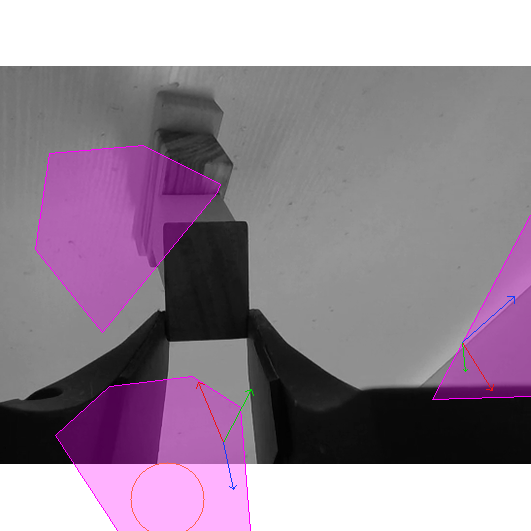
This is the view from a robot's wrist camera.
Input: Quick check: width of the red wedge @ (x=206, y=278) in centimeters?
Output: 2.9cm
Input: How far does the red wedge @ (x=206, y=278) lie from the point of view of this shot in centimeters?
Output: 13.5cm
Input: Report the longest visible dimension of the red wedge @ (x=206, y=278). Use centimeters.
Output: 4.2cm
